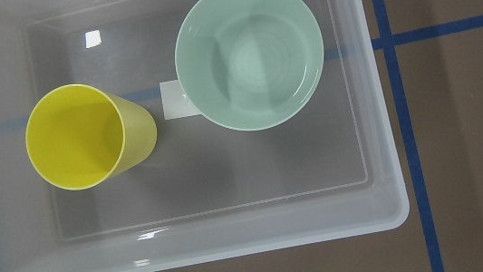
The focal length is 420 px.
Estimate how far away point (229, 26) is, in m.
0.383
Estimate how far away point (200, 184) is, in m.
0.379
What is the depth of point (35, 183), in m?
0.388
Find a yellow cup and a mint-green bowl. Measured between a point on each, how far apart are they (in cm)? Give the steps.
Yellow cup: pixel (87, 135), depth ~ 36.1 cm
Mint-green bowl: pixel (250, 52), depth ~ 37.8 cm
Offset across the image ~ 15.7 cm
Depth offset = 37.8 - 36.1 = 1.7 cm
Distance = sqrt(offset across the image**2 + depth offset**2) = sqrt(15.7**2 + 1.7**2) = 15.8 cm
